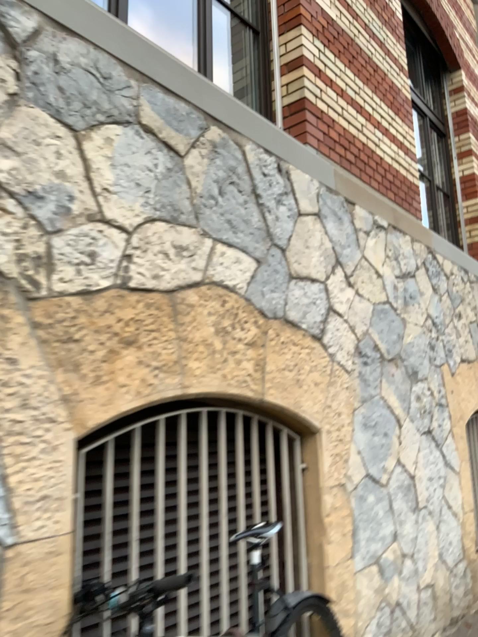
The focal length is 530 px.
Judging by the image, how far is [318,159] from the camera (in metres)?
2.93

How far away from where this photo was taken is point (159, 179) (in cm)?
198

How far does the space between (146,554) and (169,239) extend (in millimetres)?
1192

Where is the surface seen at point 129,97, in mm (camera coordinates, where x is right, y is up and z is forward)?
(-392, 775, 1927)

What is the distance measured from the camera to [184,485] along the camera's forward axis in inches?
79.1

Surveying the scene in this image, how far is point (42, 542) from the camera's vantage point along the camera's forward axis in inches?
56.0

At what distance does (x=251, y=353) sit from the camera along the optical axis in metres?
2.23

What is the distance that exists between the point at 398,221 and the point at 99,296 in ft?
8.17

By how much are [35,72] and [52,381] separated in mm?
949

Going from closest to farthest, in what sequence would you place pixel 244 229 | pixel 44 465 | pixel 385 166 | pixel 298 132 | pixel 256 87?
pixel 44 465 < pixel 244 229 < pixel 298 132 < pixel 256 87 < pixel 385 166

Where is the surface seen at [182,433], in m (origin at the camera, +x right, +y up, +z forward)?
(-0.21, -0.45, 1.97)

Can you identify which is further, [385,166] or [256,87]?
[385,166]

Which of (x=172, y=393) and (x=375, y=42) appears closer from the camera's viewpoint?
(x=172, y=393)

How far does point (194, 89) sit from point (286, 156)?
0.66 meters

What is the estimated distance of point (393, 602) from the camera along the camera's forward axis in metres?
2.88

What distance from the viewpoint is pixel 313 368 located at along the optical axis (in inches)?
100

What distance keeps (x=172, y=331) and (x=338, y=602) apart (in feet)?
5.12

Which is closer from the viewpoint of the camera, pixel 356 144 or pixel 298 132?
pixel 298 132

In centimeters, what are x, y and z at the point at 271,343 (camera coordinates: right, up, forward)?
(15, -14, 234)

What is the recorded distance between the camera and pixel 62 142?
5.52 ft

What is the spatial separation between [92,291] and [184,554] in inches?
41.8

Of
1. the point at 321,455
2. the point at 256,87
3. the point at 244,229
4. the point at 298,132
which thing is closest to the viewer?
the point at 244,229

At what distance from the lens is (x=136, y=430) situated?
1951mm
